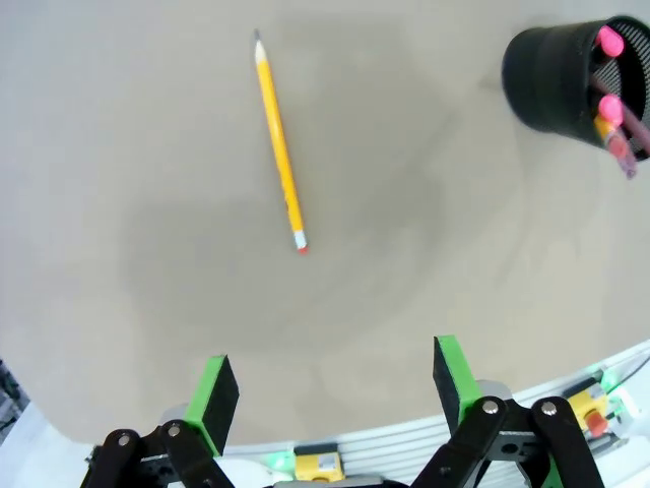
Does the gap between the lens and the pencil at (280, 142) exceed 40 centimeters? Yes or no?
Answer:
no
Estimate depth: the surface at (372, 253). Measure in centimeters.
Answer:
The distance between the lens and the surface at (372, 253) is 28.1 centimeters.
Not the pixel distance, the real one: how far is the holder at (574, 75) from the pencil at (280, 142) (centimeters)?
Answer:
The holder at (574, 75) and the pencil at (280, 142) are 18.6 centimeters apart.
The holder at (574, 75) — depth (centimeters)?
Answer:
From the viewpoint of this photo, the holder at (574, 75) is 14.4 centimeters away.
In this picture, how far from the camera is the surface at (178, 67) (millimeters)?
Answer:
Seen from the camera, the surface at (178, 67) lies at a depth of 219 millimeters.
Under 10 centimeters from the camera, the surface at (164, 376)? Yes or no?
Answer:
no
